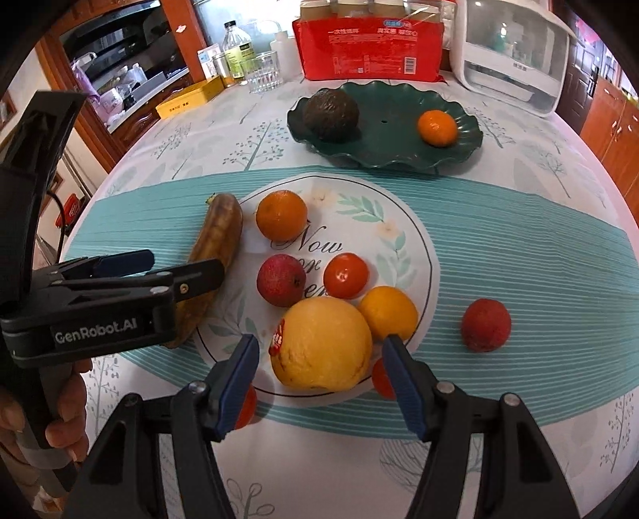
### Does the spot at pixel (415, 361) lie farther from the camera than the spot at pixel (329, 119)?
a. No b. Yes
a

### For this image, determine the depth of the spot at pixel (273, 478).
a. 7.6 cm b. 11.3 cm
b

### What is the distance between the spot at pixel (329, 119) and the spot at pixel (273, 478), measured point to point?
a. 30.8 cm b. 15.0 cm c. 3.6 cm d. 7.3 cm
a

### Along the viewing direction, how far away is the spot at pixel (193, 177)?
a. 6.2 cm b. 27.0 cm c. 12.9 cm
b

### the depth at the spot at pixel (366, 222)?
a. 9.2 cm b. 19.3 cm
b

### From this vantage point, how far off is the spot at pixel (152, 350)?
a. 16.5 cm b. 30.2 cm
a

